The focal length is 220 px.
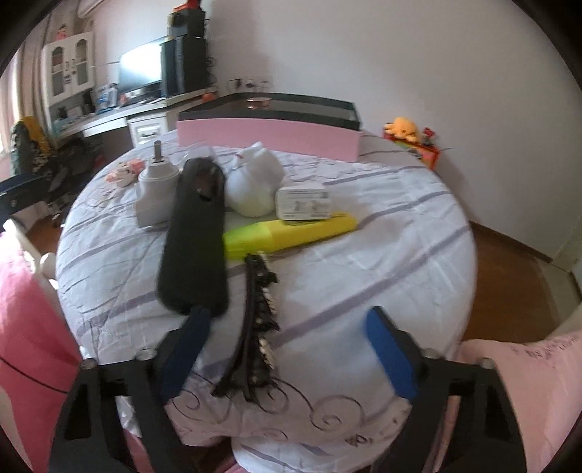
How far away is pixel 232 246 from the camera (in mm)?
144

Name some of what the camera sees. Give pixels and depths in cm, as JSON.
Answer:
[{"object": "yellow highlighter", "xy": [291, 233], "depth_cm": 15.3}, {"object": "black toothed hair clip", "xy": [256, 320], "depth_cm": 11.0}, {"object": "long black remote", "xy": [194, 239], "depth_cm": 12.9}, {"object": "white rounded toy", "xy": [254, 181], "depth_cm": 16.0}, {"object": "white charger", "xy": [303, 200], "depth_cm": 15.6}]

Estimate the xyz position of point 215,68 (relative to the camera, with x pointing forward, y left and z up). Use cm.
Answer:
(104.6, 46.0, 117.3)

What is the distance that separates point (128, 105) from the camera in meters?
1.02

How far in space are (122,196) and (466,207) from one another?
194.8 centimetres

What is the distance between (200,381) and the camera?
9.0cm

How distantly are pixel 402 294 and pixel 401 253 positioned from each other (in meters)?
0.04

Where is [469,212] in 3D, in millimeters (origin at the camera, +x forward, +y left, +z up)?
(1311, -1441, 291)

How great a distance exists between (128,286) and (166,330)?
0.05m

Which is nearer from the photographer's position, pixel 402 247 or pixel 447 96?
pixel 402 247

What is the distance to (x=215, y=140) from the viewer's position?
0.30 metres

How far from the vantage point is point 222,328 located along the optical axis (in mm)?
112

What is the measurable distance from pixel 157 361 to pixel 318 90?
55.99 inches

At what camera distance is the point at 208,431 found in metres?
0.07

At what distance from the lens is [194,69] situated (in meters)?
0.90

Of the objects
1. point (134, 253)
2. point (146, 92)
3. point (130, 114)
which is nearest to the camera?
point (134, 253)

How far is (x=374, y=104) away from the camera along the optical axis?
3.433 ft

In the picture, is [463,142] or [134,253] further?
[463,142]
